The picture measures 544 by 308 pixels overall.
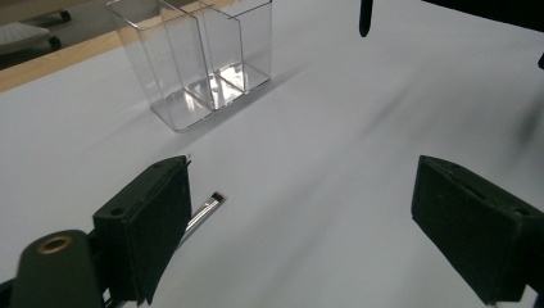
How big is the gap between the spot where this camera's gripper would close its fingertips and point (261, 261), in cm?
10.0

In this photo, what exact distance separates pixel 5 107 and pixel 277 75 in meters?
0.291

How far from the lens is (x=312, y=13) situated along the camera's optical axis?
1.433 ft

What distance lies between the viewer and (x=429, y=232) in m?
0.089

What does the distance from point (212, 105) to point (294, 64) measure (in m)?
0.126

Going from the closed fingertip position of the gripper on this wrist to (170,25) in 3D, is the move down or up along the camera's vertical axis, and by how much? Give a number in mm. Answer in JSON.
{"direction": "up", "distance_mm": 100}

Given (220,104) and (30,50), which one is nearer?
(220,104)

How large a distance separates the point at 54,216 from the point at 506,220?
0.263m

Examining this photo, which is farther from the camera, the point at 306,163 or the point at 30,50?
the point at 30,50

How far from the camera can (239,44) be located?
0.835 ft

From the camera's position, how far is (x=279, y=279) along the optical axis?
180mm

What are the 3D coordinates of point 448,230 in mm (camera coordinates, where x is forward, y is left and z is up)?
(80, -51, -22)

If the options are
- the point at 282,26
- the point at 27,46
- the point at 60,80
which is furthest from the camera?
the point at 27,46

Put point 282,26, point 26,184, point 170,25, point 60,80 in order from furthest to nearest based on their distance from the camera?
point 282,26, point 60,80, point 26,184, point 170,25

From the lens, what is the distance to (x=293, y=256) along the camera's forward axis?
0.190 m

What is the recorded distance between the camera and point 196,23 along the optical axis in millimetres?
206

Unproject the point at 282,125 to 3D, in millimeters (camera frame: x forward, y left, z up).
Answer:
(273, -10, 28)

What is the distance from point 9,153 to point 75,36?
70.51 inches

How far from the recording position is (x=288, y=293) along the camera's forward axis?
0.174 m

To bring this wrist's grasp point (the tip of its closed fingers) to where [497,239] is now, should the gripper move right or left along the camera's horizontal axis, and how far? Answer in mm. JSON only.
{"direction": "right", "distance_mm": 43}

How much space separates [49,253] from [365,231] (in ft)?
0.613

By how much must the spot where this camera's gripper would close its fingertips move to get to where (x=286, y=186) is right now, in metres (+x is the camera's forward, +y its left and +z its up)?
(0.113, -0.002, -0.019)

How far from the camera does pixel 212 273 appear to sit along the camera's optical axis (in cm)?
18.2

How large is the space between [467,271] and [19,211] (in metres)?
0.281

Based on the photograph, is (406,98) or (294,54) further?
(294,54)

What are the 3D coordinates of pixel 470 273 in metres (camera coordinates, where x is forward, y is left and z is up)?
(0.073, -0.053, -0.032)

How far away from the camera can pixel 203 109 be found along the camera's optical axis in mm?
269
